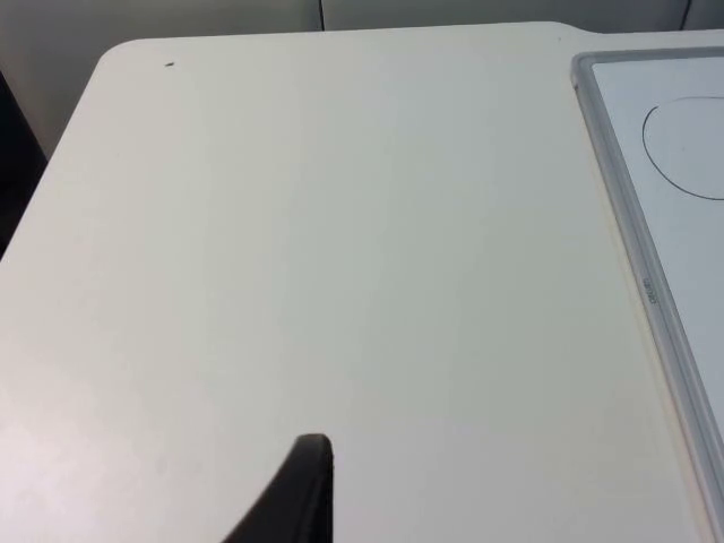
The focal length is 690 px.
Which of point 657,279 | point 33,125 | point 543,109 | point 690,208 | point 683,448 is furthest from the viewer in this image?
point 33,125

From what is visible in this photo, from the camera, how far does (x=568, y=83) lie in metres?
0.659

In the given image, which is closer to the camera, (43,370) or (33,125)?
(43,370)

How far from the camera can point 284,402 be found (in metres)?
0.452

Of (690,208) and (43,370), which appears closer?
(43,370)

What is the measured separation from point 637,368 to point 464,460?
13.1cm

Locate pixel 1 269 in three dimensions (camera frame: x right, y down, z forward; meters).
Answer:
(-0.284, -0.011, 0.547)

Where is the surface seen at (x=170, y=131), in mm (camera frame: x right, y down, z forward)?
(-183, -142, 651)

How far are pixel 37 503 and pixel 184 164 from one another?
1.025ft

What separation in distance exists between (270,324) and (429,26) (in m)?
0.468

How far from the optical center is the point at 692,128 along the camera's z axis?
595 mm

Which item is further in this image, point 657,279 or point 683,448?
point 657,279

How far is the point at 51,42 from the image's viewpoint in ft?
2.753

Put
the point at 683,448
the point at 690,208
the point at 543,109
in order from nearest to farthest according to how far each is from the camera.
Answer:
the point at 683,448 → the point at 690,208 → the point at 543,109

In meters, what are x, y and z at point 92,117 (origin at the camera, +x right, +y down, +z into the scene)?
(-0.264, -0.161, 0.674)

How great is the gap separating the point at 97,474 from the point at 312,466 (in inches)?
14.76

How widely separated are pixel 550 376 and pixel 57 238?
399mm

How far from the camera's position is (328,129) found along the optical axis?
0.638 meters

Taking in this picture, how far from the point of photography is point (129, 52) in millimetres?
749

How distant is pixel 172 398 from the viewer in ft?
1.509

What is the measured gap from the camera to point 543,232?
0.534 metres

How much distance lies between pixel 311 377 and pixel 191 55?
433mm

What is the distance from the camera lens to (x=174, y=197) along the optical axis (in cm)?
59.0
